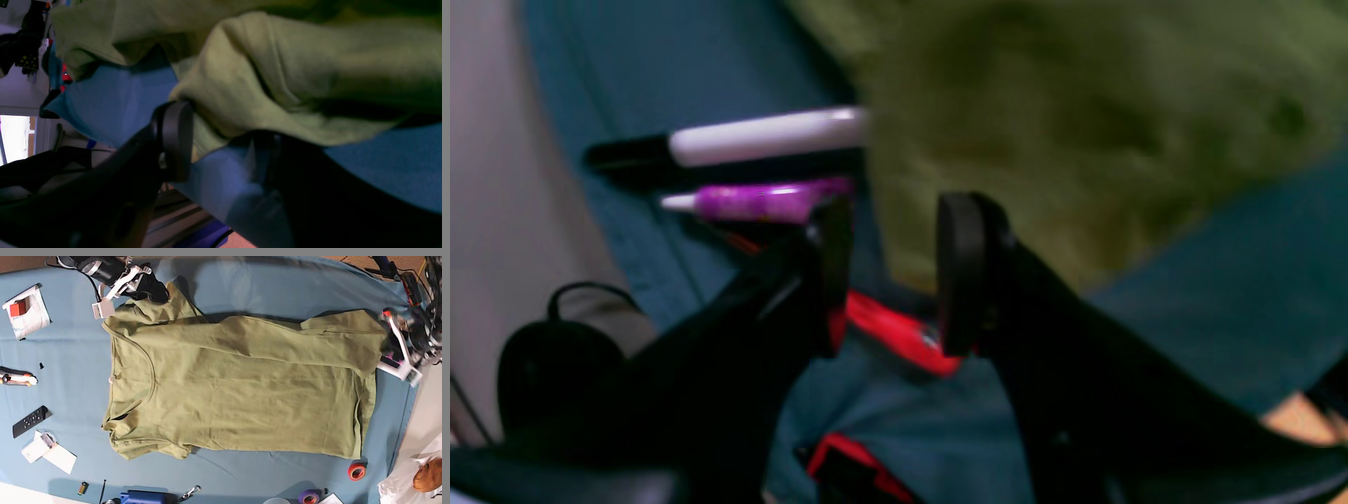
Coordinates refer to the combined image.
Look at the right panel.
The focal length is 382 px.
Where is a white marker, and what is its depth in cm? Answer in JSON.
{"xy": [765, 138], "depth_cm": 16.6}
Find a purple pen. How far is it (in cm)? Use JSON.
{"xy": [759, 199], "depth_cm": 17.1}
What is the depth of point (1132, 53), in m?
0.12
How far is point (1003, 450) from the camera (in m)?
0.19
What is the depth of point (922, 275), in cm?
15.7
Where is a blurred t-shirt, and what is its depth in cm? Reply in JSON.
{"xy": [1080, 105], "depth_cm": 12.8}
